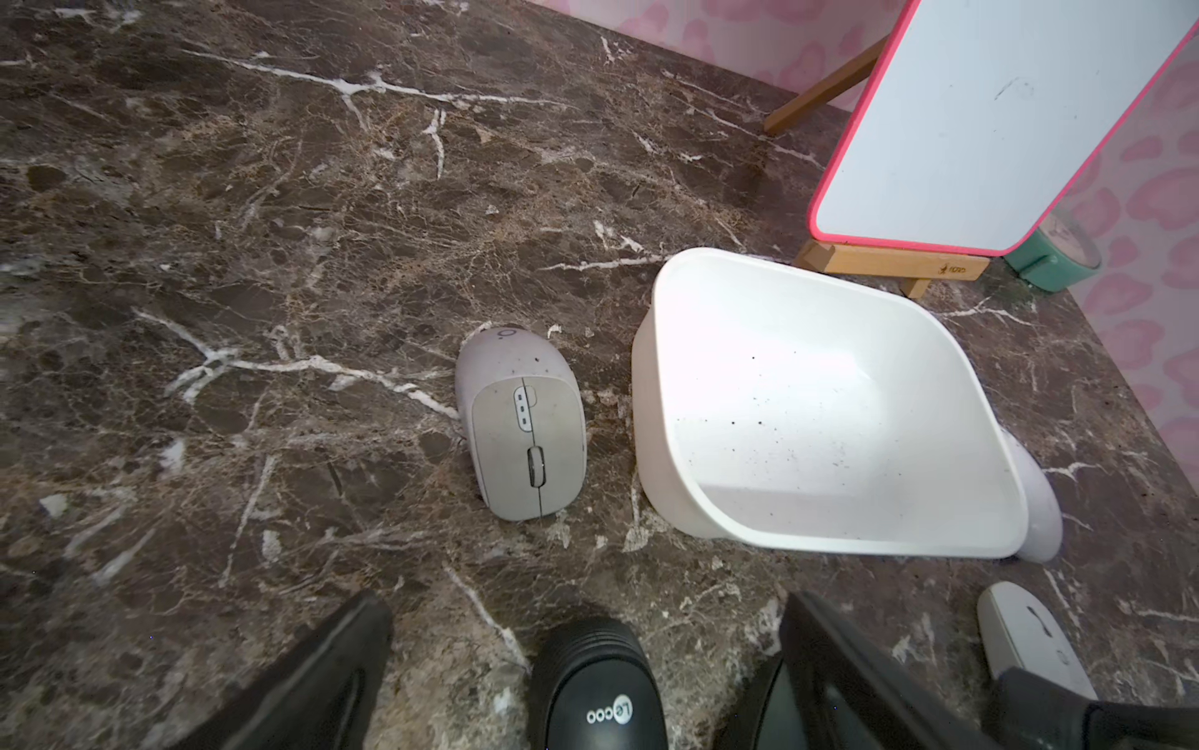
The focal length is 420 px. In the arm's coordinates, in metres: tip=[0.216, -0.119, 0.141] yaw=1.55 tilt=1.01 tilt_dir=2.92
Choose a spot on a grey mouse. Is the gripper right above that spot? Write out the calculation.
Grey mouse: at (514, 379)
Going straight down, the gripper lands at: (504, 618)
Gap right in the image: about -0.010 m (as if seen from straight overhead; perspective puts the point's pixel right of the landing spot)
Gap up in the image: about 0.101 m
Image right, in the arm's axes = (cos(yaw), sin(yaw)) = (cos(1.55), sin(1.55)) = (0.021, 1.000)
Image up, in the arm's axes = (-sin(yaw), cos(yaw)) = (-1.000, 0.021)
Move = gap right * image right + gap up * image up = -0.010 * (0.021, 1.000) + 0.101 * (-1.000, 0.021) = (-0.101, -0.008) m
Target = tip + move = (0.216, -0.119) + (-0.101, -0.008) = (0.115, -0.127) m
Distance to move = sqrt((-0.101)^2 + (-0.008)^2) = 0.101 m
Lined up (within 0.02 m)? 0.101 >= 0.02, so no
